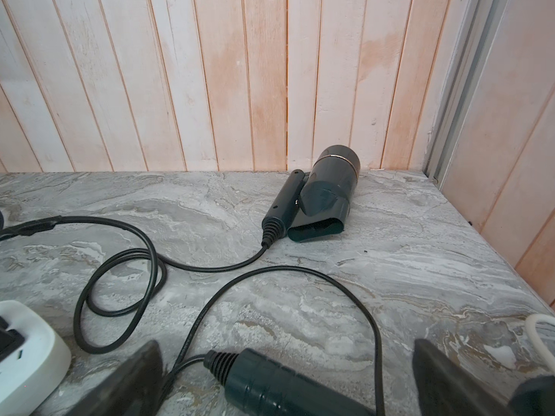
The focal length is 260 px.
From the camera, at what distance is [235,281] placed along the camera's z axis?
0.273 metres

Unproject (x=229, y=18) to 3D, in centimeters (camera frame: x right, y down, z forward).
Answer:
(-7.3, -27.2, 39.7)

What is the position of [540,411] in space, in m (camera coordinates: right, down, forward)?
(0.142, 0.103, 0.130)

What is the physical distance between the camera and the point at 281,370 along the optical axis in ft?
0.579

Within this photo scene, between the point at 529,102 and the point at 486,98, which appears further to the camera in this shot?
the point at 486,98

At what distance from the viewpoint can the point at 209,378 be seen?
20.2 cm

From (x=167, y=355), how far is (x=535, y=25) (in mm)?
536

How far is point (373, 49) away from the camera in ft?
1.306

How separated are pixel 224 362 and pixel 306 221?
0.157 metres

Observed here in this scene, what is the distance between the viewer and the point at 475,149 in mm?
402

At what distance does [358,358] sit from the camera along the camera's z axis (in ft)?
0.677

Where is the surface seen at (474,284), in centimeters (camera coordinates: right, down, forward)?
(20.7, 7.5, 25.7)

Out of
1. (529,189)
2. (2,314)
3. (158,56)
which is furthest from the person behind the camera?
(158,56)

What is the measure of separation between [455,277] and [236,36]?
0.437m

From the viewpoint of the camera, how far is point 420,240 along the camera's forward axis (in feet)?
1.026

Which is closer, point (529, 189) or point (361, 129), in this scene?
point (529, 189)

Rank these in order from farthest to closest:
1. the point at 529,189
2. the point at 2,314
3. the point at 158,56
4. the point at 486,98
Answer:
the point at 158,56 → the point at 486,98 → the point at 529,189 → the point at 2,314

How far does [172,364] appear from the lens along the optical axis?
0.211 metres

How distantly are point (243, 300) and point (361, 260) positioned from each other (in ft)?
0.458

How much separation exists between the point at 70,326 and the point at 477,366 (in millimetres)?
355

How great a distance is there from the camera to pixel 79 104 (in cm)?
48.0

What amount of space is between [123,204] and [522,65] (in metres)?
0.593
